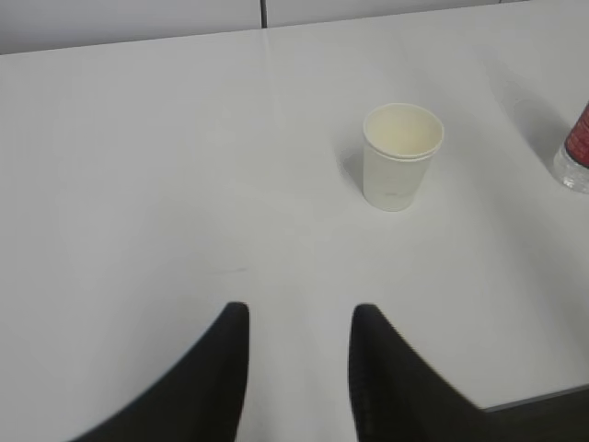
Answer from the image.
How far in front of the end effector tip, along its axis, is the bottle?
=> roughly 13.4 inches
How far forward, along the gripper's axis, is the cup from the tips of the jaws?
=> roughly 13.1 inches
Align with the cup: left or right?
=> right
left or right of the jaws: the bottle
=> right
